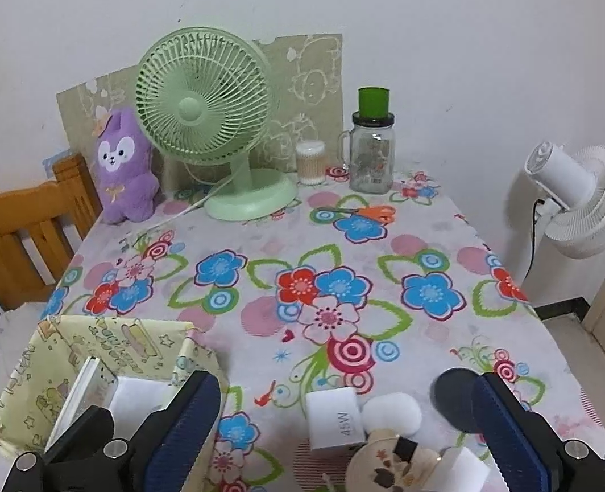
Ranking the white floor fan at (581, 199) and the white cube at (464, 478) by depth, the farther comes out as the white floor fan.
The beige mouse-shaped disc at (393, 478) sits 0.224 m from the camera.
The white round puff at (393, 412) appears at a camera distance of 0.274 m.
In this image, the depth of the box at (63, 375) is roughly 0.304 m.
Depth comparison of the black disc at (453, 395) and the surface at (154, 61): the farther is the surface at (154, 61).
